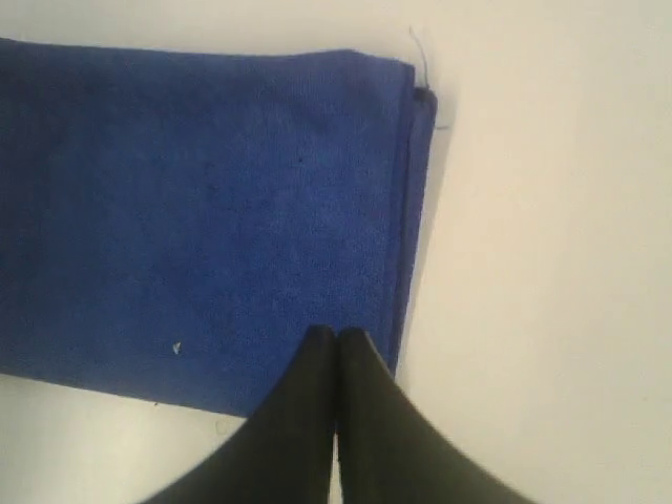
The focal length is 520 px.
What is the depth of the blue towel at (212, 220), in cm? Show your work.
Actual span ~ 17.4 cm
Edge pixels: (207, 408), (218, 56)
Span in the image = sqrt((218 - 207)**2 + (408 - 56)**2) = 352 px
Depth = focal length * actual span / span in the image = 520 * 17.4 / 352 = 25.7 cm
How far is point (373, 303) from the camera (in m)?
0.25
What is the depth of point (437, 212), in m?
0.25
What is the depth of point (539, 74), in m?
0.24
